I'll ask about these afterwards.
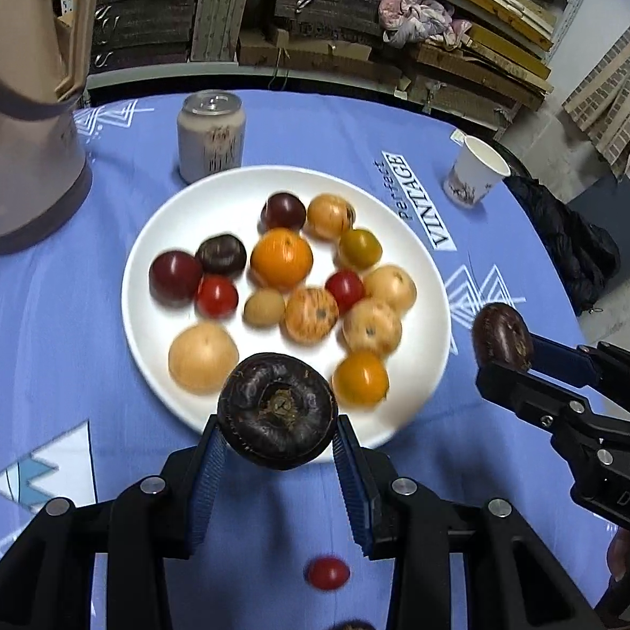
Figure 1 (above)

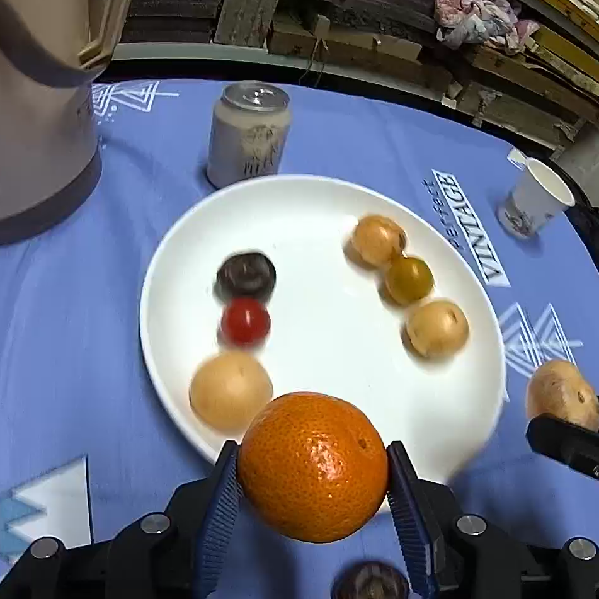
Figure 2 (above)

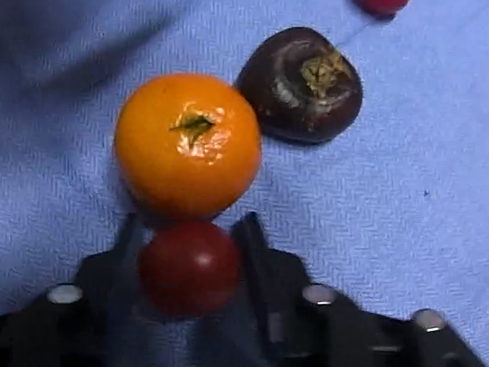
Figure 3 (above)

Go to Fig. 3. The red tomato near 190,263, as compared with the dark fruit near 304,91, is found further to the left in the image.
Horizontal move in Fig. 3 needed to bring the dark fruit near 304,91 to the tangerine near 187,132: left.
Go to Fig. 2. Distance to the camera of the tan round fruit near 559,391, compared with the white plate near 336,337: closer.
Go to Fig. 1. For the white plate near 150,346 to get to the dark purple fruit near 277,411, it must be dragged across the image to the right.
